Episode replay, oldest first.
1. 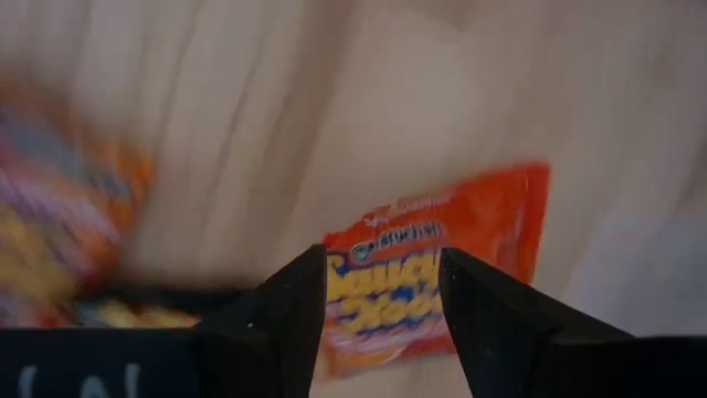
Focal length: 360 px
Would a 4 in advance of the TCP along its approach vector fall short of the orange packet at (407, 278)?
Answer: No.
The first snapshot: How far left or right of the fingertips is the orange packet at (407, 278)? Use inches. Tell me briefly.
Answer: 0.7 in to the right, roughly.
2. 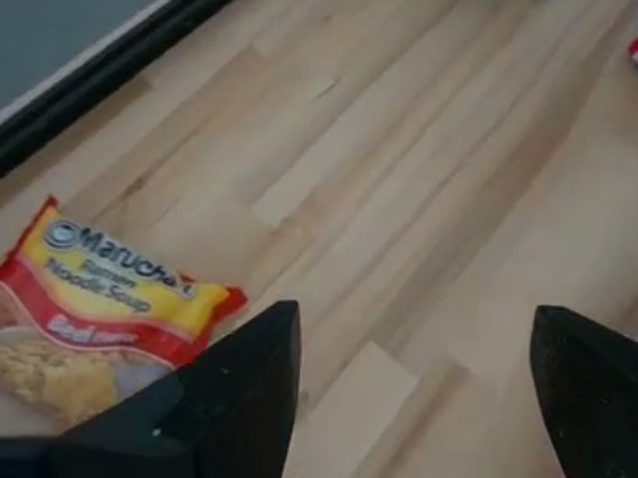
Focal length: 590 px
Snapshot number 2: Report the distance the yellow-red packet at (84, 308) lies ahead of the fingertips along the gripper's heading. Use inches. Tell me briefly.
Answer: 7.6 in along the approach axis.
